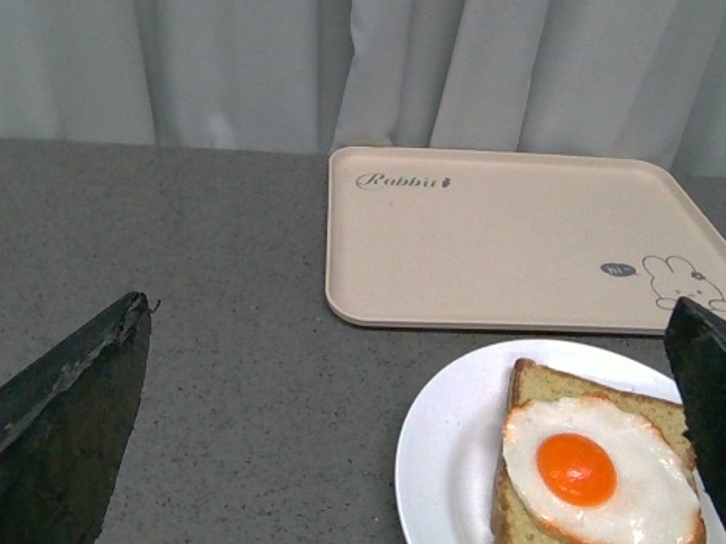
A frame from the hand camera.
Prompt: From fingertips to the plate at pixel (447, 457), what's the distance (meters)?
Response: approx. 0.301m

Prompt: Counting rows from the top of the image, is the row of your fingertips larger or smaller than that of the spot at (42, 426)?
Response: smaller

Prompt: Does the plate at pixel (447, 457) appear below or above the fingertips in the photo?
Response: below

